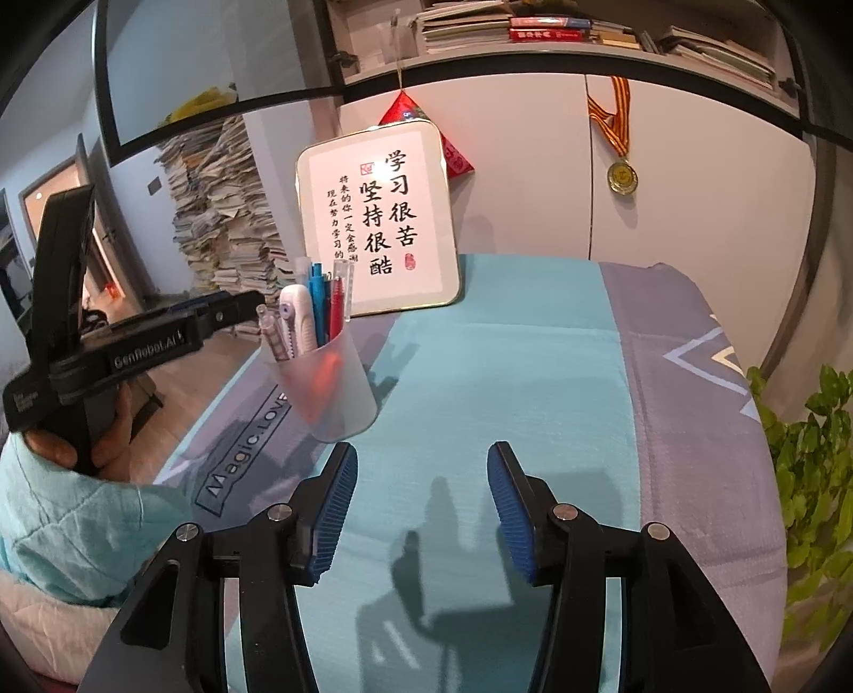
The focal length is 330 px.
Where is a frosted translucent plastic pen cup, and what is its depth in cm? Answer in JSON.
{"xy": [324, 383], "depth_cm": 22.9}
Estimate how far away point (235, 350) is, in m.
1.406
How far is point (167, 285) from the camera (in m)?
2.198
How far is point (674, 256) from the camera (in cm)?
49.0
